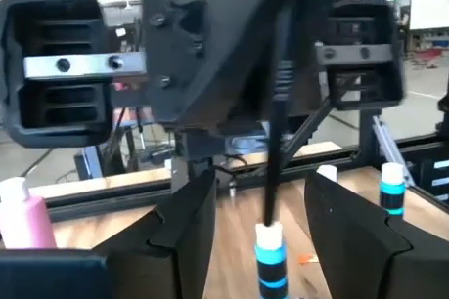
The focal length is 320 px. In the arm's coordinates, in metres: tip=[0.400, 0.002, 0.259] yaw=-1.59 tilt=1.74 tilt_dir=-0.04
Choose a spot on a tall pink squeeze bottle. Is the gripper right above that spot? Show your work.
Tall pink squeeze bottle: at (21, 211)
Going straight down, the gripper lands at: (264, 191)
Offset right in the picture: about -0.262 m
Offset up in the picture: about 0.226 m, after correcting for the viewing angle (in raw pixels, the point is below the landing spot)
Picture right, in the arm's axes = (cos(yaw), sin(yaw)) = (cos(-1.59), sin(-1.59)) = (-0.019, -1.000)
Picture up, in the arm's axes = (-sin(yaw), cos(yaw)) = (1.000, -0.019)
Move = offset right * picture right + offset up * picture up = -0.262 * (-0.019, -1.000) + 0.226 * (1.000, -0.019) = (0.231, 0.258) m
Target = tip + move = (0.400, 0.002) + (0.231, 0.258) = (0.631, 0.260) m
Distance to move = sqrt(0.231^2 + 0.258^2) = 0.346 m
Lined up (within 0.02 m)? 0.346 >= 0.02, so no
